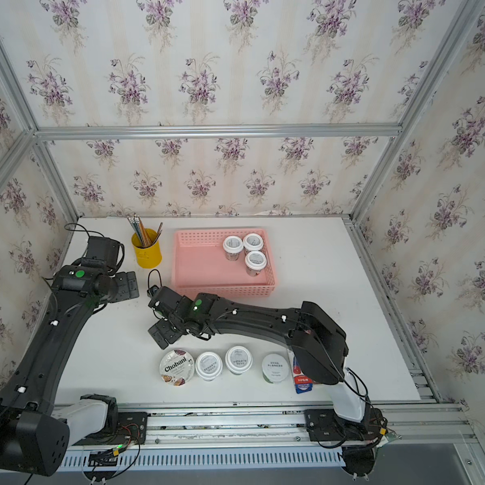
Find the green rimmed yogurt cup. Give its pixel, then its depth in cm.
(274, 368), 78.9 cm
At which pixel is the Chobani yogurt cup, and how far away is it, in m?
(177, 367), 0.799 m
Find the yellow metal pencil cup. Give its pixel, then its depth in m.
(150, 256), 1.002 m
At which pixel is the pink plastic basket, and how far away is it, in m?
(200, 265), 1.103 m
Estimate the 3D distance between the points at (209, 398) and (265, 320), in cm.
39.7
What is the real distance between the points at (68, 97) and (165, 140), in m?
0.318
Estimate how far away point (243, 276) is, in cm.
104.6
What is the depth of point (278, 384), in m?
0.771
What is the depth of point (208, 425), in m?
0.762
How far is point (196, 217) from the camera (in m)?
1.257
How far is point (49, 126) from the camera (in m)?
0.950
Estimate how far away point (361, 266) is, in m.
1.083
